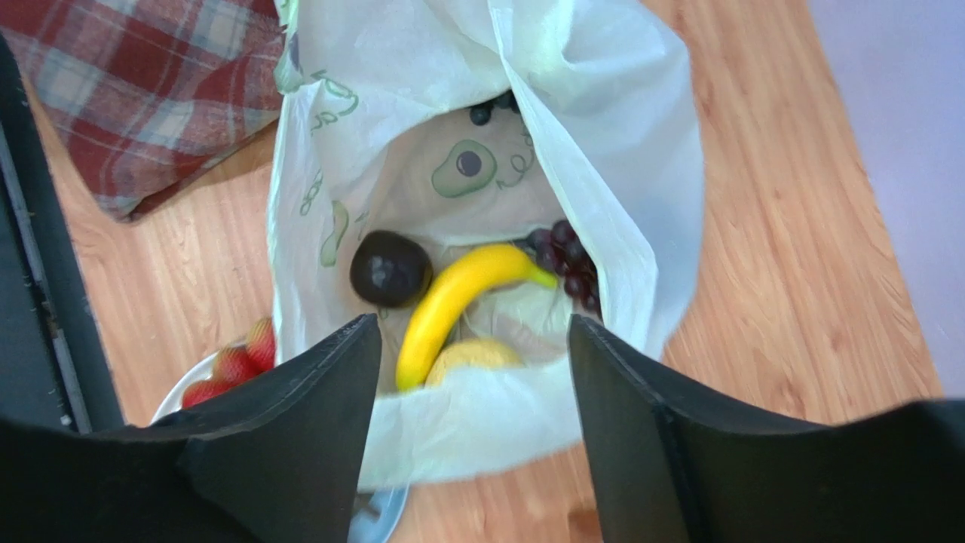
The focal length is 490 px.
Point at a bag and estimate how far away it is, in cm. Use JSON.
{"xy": [611, 151], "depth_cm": 31.2}
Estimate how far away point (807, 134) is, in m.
0.464
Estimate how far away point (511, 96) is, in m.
0.417
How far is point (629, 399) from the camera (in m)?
0.092
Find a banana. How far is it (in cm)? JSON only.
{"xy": [497, 265], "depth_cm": 39.5}
